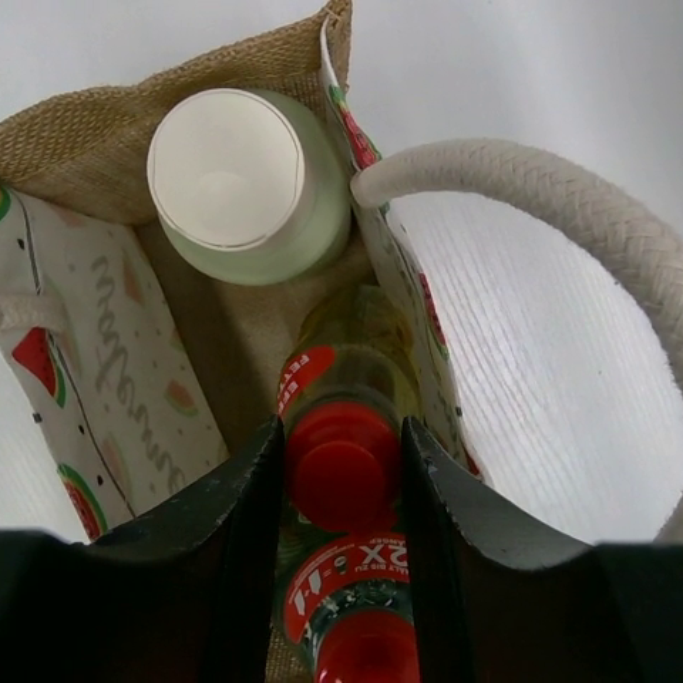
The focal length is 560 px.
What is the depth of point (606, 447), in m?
0.335
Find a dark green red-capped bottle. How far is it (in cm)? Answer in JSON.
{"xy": [360, 632], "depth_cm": 14.3}
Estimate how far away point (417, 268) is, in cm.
16.0
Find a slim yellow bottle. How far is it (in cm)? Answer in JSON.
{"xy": [346, 373], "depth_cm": 15.8}
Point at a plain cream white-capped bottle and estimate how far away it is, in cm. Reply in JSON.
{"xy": [226, 171], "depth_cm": 16.3}
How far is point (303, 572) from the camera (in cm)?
17.5
